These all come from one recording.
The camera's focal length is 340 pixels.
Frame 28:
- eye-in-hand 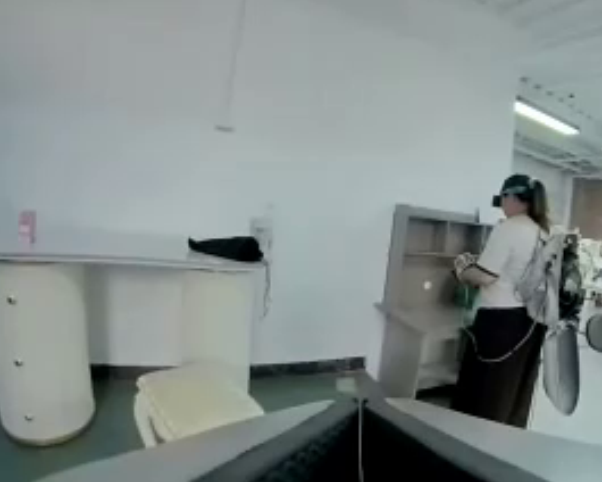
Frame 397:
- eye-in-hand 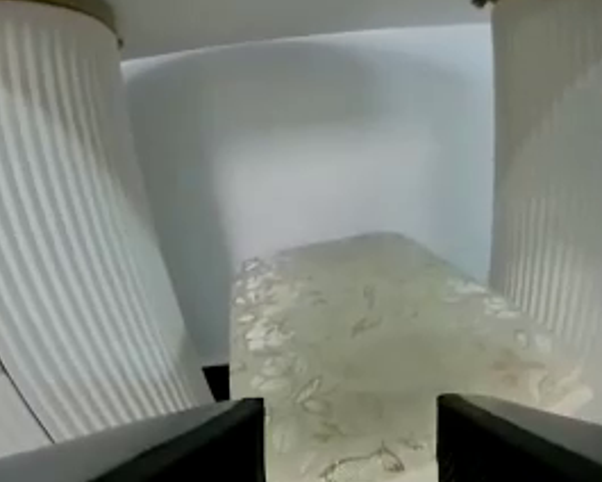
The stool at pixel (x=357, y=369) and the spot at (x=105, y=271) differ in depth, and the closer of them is the stool at pixel (x=357, y=369).
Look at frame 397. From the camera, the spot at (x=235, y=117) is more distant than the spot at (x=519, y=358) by 1.3 ft.
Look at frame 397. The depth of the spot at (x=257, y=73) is 1.9 ft.
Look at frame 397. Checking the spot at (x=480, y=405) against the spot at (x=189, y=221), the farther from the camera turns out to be the spot at (x=189, y=221).
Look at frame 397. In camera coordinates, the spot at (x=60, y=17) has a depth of 0.7 ft.
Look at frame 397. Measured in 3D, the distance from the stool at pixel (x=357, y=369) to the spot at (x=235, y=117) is 1.7 ft.
